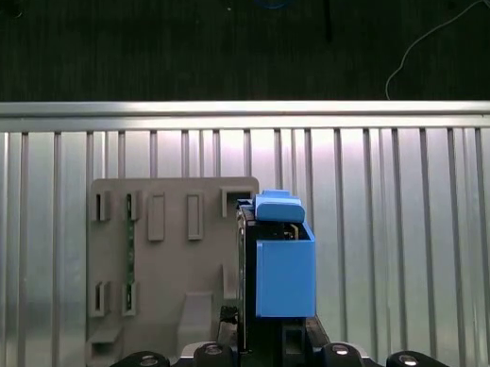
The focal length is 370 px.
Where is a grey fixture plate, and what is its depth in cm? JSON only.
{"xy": [160, 264], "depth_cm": 45.4}
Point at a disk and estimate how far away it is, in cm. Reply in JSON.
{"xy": [280, 260], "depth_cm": 11.9}
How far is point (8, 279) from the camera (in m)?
0.447
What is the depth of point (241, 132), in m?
0.482
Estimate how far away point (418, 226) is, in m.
0.494
